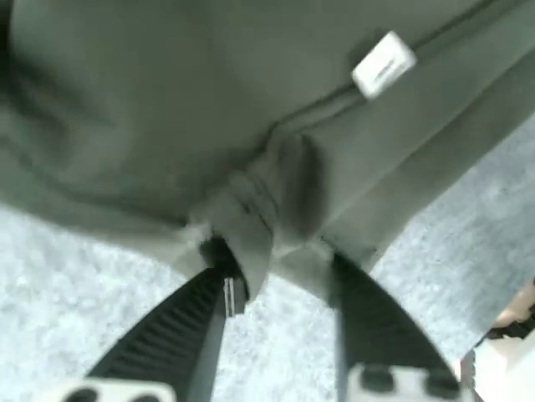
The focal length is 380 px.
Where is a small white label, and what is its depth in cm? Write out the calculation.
Pixel: (390, 59)
Opposite edges: (370, 53), (395, 80)
Apparent size = sqrt((395 - 370)^2 + (80 - 53)^2) = 37 px
Real size ≈ 1.1 cm
Depth = focal length * real size / apparent size = 380 * 1.1 / 37 = 11.3 cm
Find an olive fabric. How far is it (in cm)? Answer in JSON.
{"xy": [156, 117], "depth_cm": 10.8}
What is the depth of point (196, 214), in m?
0.124
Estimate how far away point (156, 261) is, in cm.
13.7
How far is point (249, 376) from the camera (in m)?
0.184
